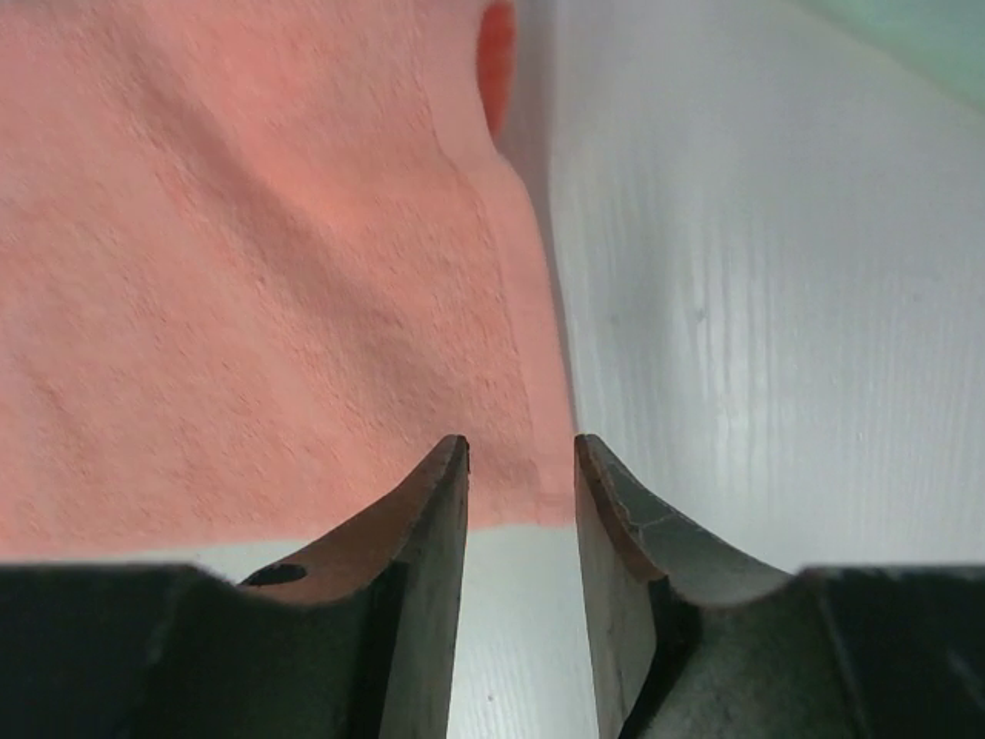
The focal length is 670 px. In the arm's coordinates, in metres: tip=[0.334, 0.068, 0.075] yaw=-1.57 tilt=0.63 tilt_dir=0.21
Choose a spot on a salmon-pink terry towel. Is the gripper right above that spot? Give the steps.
Salmon-pink terry towel: pixel (214, 291)
Where the gripper would land: (553, 366)
Offset right in the image ≈ -0.117 m
Offset up in the image ≈ 0.022 m
Image right, in the arm's axes = (cos(yaw), sin(yaw)) = (cos(-1.57), sin(-1.57)) = (0.001, -1.000)
Image up, in the arm's axes = (-sin(yaw), cos(yaw)) = (1.000, 0.001)
Move = offset right * image right + offset up * image up = -0.117 * (0.001, -1.000) + 0.022 * (1.000, 0.001) = (0.022, 0.117) m
Goal = tip + move = (0.334, 0.068) + (0.022, 0.117) = (0.356, 0.185) m
Length of the move = sqrt(0.022^2 + 0.117^2) = 0.119 m
Lined up (within 0.02 m)? 0.119 >= 0.02, so no
